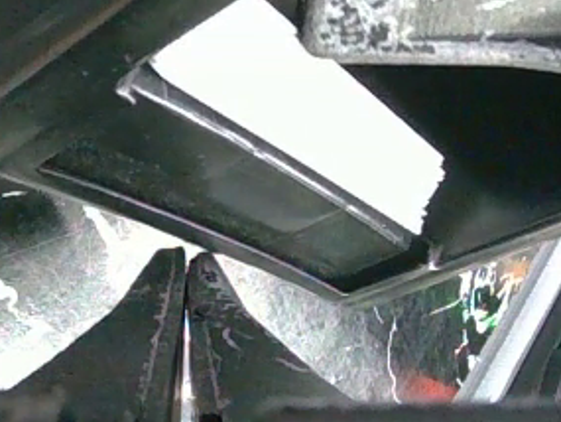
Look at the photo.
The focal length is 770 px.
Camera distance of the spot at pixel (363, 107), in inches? The depth is 5.1 inches.
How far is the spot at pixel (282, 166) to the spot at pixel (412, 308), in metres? My estimate is 0.174 metres.
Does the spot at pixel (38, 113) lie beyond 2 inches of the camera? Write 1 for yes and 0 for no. 1
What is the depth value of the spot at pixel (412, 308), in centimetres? Looks like 28.8 centimetres.
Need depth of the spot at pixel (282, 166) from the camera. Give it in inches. Roughly 4.9 inches from the viewpoint.
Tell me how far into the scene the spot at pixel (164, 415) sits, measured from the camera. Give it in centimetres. Its depth is about 7.1 centimetres.
